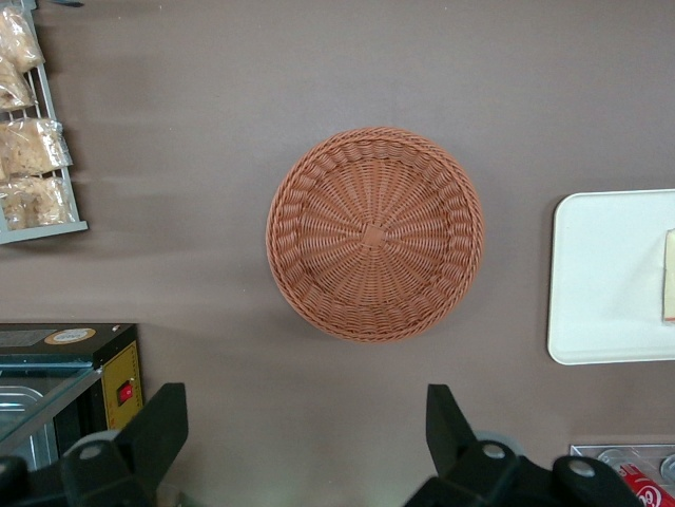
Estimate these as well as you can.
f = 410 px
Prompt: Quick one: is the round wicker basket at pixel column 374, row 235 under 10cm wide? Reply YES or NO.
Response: NO

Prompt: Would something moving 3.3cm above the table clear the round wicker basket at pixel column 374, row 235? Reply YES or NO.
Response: NO

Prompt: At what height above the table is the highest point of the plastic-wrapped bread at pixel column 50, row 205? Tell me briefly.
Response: It reaches 5.0cm.

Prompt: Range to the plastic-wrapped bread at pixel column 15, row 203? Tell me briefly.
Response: The plastic-wrapped bread at pixel column 15, row 203 sits about 53.9cm away.

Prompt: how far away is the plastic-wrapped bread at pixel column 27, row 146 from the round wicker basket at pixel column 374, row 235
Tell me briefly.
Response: Estimated: 47.9cm.

